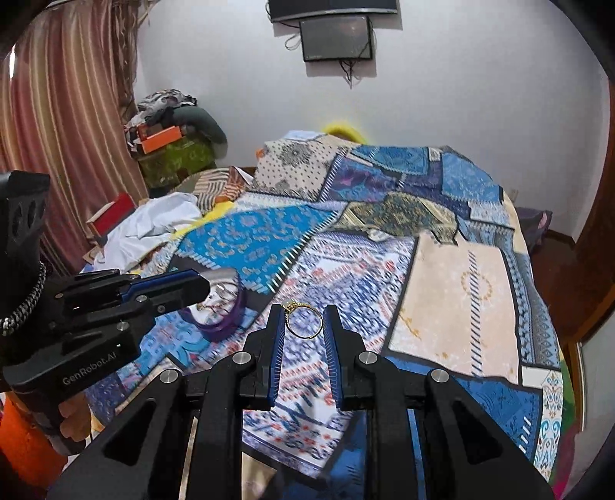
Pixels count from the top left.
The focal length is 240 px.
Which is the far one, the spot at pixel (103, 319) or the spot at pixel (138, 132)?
The spot at pixel (138, 132).

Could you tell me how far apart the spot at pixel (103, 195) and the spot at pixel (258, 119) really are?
Around 131 centimeters.

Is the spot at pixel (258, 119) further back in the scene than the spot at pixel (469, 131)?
yes

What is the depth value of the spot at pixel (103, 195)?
Looks like 131 centimeters.

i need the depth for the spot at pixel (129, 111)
I'd say 139 centimeters.

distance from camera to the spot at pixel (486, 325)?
It's 21 centimeters away.

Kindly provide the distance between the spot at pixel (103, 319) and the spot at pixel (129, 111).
Roughly 230 centimeters.

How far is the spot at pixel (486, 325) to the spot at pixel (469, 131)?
About 140 centimeters, straight-line.

